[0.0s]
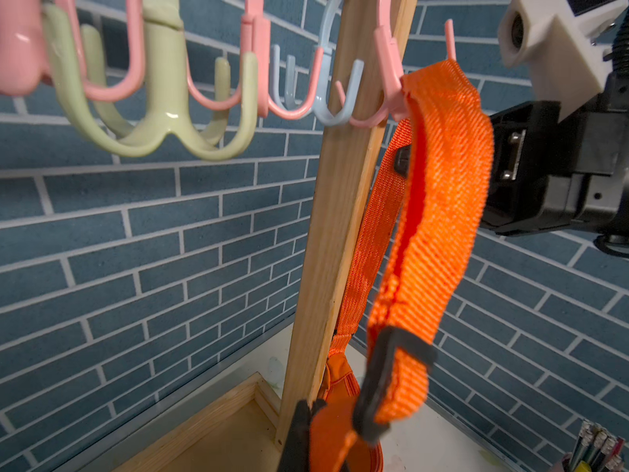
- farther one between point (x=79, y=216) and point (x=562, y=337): point (x=562, y=337)
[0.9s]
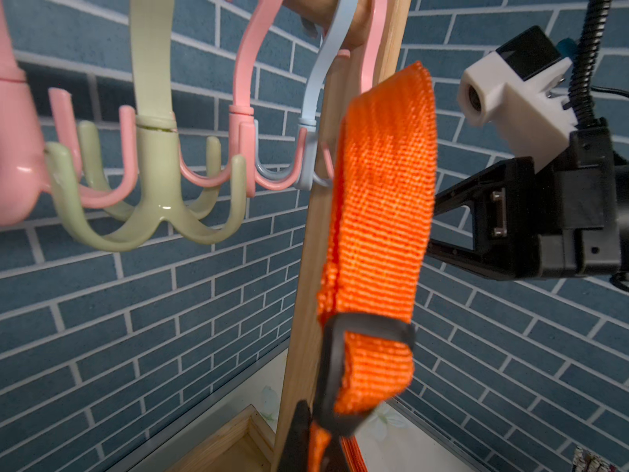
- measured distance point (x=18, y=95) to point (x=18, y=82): 4 millimetres
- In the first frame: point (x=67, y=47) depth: 79 millimetres
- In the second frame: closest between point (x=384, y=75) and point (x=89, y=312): point (x=384, y=75)
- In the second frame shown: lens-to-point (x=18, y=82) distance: 84 millimetres
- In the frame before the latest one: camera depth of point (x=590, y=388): 420 millimetres
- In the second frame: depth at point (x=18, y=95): 83 millimetres
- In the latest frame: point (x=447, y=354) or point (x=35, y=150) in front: point (x=35, y=150)
